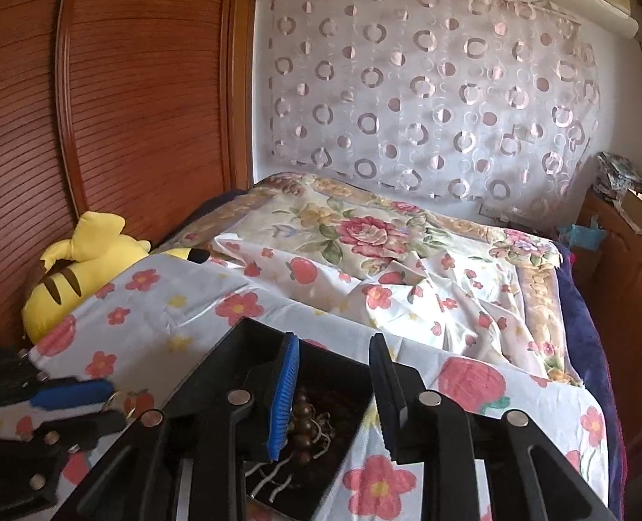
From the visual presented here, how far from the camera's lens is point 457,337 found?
2.026 feet

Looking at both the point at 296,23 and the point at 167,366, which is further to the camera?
the point at 296,23

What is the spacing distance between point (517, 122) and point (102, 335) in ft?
6.709

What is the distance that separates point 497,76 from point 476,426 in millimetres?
1940

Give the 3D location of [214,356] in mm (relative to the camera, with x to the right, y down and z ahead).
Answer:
(-86, 76, 215)

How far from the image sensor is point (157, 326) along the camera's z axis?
0.989 ft

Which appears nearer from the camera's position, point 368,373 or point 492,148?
point 368,373

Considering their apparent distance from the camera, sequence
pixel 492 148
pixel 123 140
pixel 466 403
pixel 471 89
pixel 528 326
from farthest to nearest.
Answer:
pixel 492 148
pixel 471 89
pixel 123 140
pixel 528 326
pixel 466 403

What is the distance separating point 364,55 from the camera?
151.5 cm

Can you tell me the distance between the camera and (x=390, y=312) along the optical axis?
22.38 inches

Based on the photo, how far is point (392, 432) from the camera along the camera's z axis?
70mm

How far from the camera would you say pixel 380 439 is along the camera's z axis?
0.680ft

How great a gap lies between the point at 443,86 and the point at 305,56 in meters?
0.931

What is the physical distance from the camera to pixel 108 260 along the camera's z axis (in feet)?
1.819

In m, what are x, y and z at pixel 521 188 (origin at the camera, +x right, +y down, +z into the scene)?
(1.279, -0.479, 1.526)

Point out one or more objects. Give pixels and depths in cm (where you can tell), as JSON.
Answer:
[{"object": "box", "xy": [335, 472], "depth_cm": 14.0}, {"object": "yellow plush toy", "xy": [74, 273]}, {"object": "wooden wardrobe", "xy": [98, 116]}, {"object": "dark beads", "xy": [304, 412], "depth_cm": 19.0}]

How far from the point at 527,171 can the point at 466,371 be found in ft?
5.898

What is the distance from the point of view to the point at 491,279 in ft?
2.732
